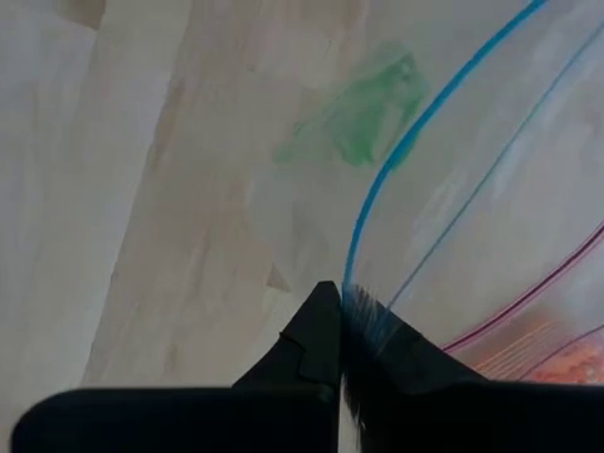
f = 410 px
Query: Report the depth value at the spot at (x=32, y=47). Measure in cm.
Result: 21.3 cm
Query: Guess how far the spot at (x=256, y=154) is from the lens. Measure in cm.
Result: 23.5 cm
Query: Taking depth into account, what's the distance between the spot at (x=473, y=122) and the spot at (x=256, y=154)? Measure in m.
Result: 0.134 m
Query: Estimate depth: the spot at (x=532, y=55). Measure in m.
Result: 0.251 m
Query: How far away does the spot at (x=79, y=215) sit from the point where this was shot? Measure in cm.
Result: 22.5 cm
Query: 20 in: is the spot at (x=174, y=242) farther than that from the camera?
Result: No
